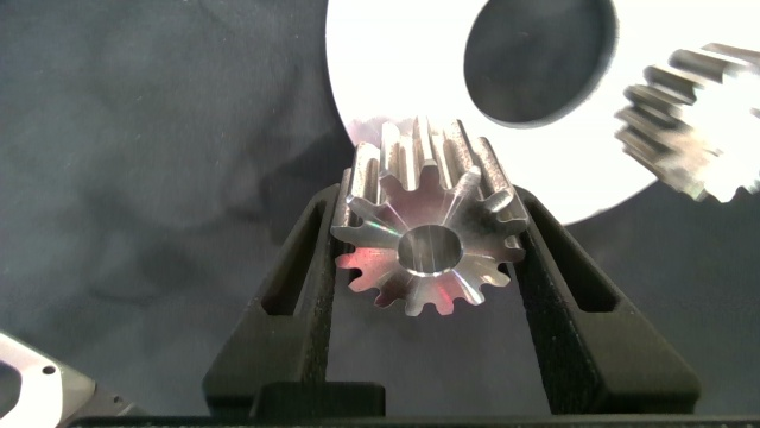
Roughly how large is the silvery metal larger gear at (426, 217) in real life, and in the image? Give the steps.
True size ≈ 4.7 cm
Endpoints: (336, 208), (526, 227)
Size in pixels = √((526 − 336)² + (227 − 208)²) = 191 px
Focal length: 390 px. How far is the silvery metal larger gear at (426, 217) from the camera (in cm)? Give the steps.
Distance = focal length × true size ÷ size in pixels = 390 × 4.7 ÷ 191 = 9.6 cm
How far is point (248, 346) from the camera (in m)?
0.07
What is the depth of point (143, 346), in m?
0.21
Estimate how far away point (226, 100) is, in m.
0.14
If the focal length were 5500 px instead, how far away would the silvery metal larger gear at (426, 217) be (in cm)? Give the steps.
Distance = focal length × true size ÷ size in pixels = 5500 × 4.7 ÷ 191 = 135.3 cm
